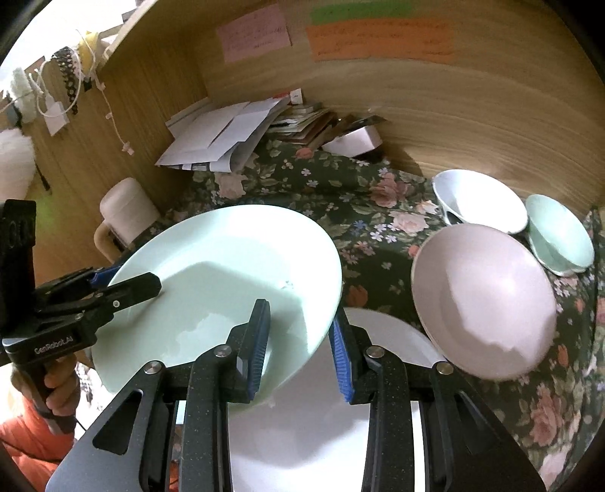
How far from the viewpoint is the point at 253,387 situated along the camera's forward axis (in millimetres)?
68

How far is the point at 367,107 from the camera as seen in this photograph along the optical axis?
0.292m

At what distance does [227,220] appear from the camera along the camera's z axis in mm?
158

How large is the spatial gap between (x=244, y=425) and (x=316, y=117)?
1.249ft

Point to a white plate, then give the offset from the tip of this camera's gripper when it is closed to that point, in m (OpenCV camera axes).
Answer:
[321, 416], offset (0.020, 0.101, 0.028)

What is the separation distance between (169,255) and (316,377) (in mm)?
155

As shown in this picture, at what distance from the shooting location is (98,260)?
0.982ft

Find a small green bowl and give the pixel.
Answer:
[560, 234]

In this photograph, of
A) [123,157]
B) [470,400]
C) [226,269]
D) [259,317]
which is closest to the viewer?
[470,400]

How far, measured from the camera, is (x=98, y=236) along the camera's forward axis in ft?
0.857

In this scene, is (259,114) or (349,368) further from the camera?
(259,114)

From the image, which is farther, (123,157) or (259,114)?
(123,157)

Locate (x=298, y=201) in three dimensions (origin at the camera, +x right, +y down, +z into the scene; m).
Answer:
(0.003, -0.075, 0.348)

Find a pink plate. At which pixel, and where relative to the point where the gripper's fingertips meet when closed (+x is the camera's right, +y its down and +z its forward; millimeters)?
[484, 303], offset (190, 17, 46)

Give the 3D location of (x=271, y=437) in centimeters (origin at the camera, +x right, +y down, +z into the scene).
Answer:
(-2.1, 15.8, 15.1)

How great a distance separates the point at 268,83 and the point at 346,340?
417 millimetres

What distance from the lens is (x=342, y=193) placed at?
0.322m

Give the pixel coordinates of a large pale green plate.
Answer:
[227,272]

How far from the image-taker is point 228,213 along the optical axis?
0.159 m

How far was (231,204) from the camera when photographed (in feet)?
1.215

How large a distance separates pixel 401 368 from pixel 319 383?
13.5 cm

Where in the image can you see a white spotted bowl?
[480, 200]
